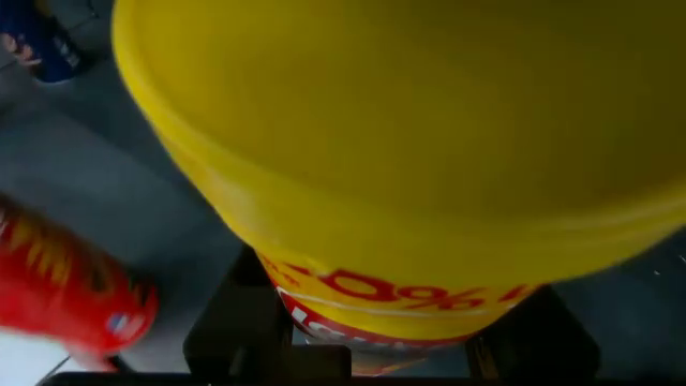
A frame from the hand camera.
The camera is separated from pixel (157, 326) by 28.1 cm.
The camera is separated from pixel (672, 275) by 28.9 cm.
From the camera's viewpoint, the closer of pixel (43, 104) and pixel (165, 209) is pixel (165, 209).
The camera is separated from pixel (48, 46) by 40.0 cm.
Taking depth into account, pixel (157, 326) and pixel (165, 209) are 11.2 cm apart.
